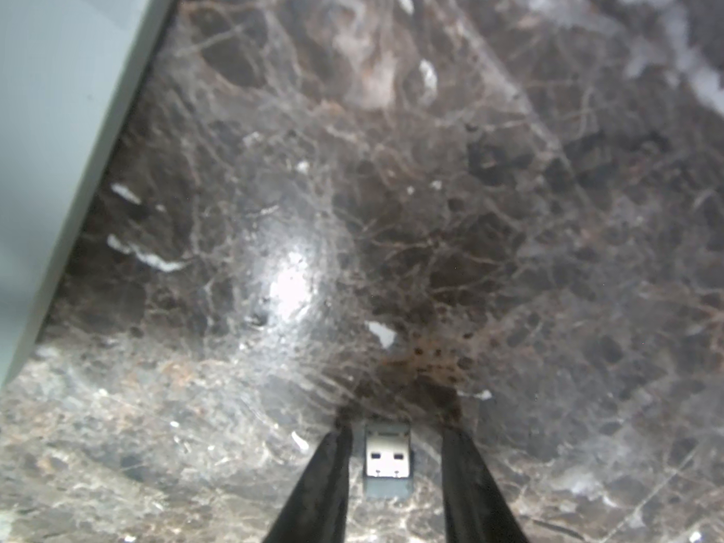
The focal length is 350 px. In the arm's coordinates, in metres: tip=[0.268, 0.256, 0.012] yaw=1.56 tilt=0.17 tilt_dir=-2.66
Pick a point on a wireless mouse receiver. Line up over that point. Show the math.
Wireless mouse receiver: at (386, 459)
Where the gripper would land: (392, 444)
Gap right in the picture ≈ -0.001 m
Gap up in the picture ≈ -0.005 m
Picture right, in the arm's axes = (cos(yaw), sin(yaw)) = (cos(1.56), sin(1.56)) = (0.011, 1.000)
Picture up, in the arm's axes = (-sin(yaw), cos(yaw)) = (-1.000, 0.011)
Move = gap right · picture right + gap up · picture up = -0.001 · (0.011, 1.000) + (-0.005) · (-1.000, 0.011) = (0.005, -0.001) m
Goal = tip + move = (0.268, 0.256) + (0.005, -0.001) = (0.273, 0.255) m
Length of the move = √(0.005² + (-0.001)²) = 0.005 m
Lined up before the move (within 0.02 m)? 0.005 < 0.02, so yes
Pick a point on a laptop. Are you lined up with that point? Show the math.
Laptop: at (3, 139)
Where the gripper would land: (392, 444)
Gap right in the picture ≈ -0.073 m
Gap up in the picture ≈ 0.074 m
Picture right, in the arm's axes = (cos(yaw), sin(yaw)) = (cos(1.56), sin(1.56)) = (0.011, 1.000)
Picture up, in the arm's axes = (-sin(yaw), cos(yaw)) = (-1.000, 0.011)
Move = gap right · picture right + gap up · picture up = -0.073 · (0.011, 1.000) + 0.074 · (-1.000, 0.011) = (-0.075, -0.072) m
Goal = tip + move = (0.268, 0.256) + (-0.075, -0.072) = (0.193, 0.184) m
Length of the move = √((-0.075)² + (-0.072)²) = 0.104 m
Lined up (within 0.02 m)? 0.104 ≥ 0.02, so no
